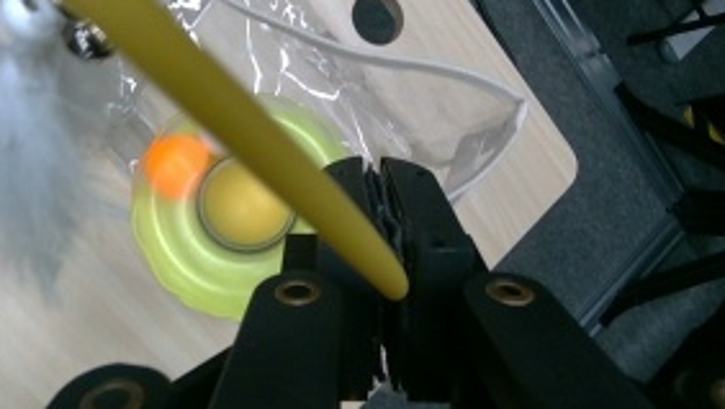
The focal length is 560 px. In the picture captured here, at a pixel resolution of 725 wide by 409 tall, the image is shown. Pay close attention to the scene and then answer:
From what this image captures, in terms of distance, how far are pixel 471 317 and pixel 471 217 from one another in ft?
1.562

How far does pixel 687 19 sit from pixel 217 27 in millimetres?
1474

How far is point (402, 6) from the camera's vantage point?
50.4 centimetres

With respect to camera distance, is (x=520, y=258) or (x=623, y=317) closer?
(x=520, y=258)

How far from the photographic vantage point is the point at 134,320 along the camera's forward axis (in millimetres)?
431

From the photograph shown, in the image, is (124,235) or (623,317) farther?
(623,317)

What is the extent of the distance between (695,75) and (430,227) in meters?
1.705

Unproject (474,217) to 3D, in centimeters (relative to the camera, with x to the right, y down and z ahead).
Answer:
(10.5, 1.1, 54.0)

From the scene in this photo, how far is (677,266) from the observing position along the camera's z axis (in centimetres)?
137.4

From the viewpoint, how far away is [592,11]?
139.2 centimetres

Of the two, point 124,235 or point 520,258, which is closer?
point 124,235

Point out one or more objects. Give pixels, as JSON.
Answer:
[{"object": "feather", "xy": [21, 158]}, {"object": "wand", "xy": [165, 47]}, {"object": "bag", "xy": [320, 27]}]

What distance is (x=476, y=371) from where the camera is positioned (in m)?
0.074

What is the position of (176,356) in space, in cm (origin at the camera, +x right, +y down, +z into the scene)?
(-14.9, 12.1, 44.4)

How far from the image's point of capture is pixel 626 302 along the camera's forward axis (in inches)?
55.43

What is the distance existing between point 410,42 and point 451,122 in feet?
0.273

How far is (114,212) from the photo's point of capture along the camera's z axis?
421 mm

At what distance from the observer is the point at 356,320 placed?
0.274ft
